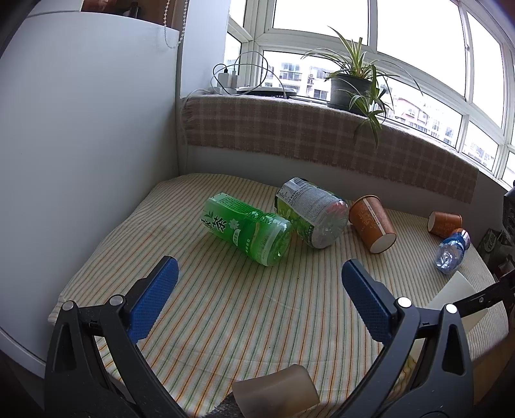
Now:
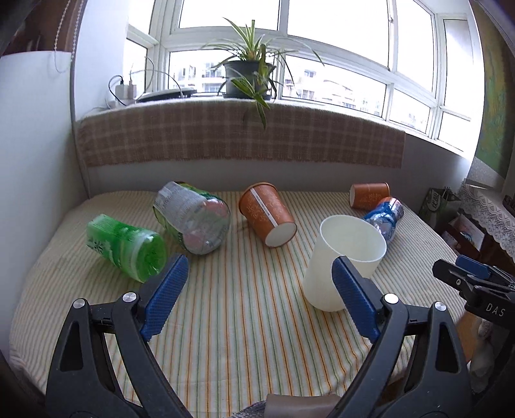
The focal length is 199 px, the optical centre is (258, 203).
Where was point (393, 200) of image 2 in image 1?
[463, 231]
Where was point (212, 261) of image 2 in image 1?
[325, 256]
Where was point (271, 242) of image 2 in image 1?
[374, 249]
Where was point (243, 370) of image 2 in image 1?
[347, 353]
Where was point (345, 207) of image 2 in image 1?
[424, 231]
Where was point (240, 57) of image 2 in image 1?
[347, 71]
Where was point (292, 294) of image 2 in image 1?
hidden
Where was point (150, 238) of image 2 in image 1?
[284, 226]
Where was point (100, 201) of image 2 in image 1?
[200, 179]
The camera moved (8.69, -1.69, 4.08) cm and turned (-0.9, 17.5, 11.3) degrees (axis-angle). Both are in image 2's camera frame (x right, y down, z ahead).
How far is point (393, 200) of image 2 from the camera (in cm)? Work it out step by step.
In image 1: (463, 231)
Lens distortion: too large to triangulate
Depth by eye ≈ 32.4 cm
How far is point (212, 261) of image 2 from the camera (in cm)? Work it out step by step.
In image 1: (325, 256)
Lens distortion: too large to triangulate
Depth by eye ≈ 25.5 cm
